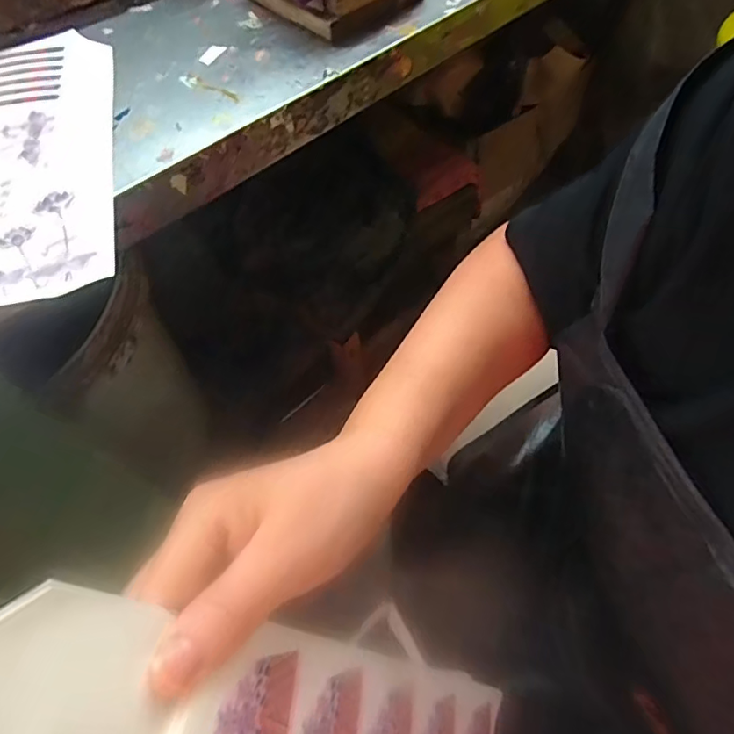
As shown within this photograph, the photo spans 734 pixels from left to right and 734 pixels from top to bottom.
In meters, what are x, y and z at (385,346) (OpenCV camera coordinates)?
(0.038, -0.046, 0.964)

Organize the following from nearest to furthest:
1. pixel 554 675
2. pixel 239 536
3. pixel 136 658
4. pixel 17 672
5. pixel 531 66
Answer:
pixel 17 672 < pixel 136 658 < pixel 239 536 < pixel 554 675 < pixel 531 66

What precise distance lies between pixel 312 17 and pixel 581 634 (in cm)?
53.0

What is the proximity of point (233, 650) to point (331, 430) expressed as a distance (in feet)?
2.640

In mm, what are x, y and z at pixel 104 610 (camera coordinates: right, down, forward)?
(-89, 80, 207)

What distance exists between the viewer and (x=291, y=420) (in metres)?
1.018

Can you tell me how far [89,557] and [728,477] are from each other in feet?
1.609

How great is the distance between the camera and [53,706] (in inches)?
7.62

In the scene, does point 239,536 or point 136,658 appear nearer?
point 136,658

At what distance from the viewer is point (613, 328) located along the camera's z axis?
0.797ft

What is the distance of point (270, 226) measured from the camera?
72.2 centimetres

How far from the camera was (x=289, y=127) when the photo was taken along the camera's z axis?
0.402 metres

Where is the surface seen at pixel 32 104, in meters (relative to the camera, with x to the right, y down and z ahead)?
(-0.262, -0.210, 0.415)

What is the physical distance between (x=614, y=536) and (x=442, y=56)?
0.428m

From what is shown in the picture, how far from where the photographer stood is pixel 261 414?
3.288 ft

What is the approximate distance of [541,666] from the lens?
1.613 ft

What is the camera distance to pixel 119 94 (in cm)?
41.1

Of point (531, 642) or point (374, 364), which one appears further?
point (374, 364)

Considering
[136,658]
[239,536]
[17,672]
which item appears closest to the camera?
[17,672]

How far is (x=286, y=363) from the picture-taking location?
0.970 metres

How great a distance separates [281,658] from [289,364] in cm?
74.3

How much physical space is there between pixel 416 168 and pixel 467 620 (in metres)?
0.547
